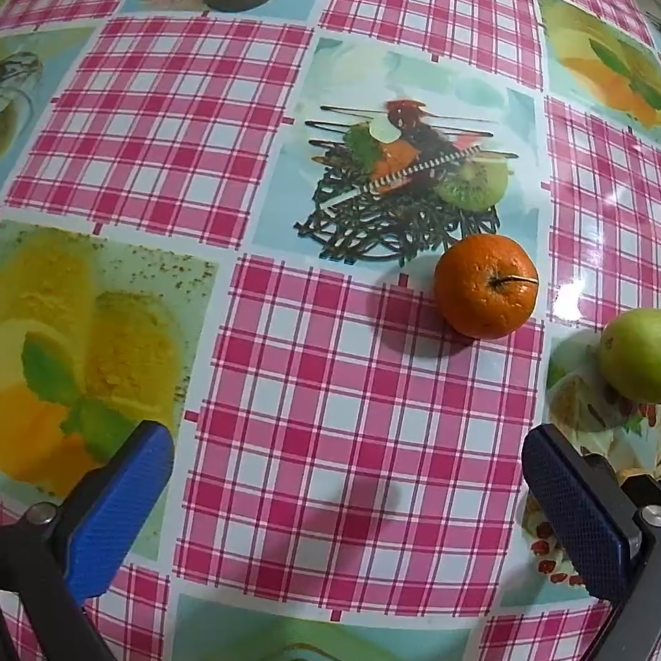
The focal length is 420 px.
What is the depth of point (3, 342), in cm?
13.3
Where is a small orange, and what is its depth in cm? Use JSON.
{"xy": [487, 280], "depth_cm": 12.9}
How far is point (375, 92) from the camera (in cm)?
17.5
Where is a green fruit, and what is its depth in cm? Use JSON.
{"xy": [651, 355], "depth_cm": 12.5}
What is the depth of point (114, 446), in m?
0.131
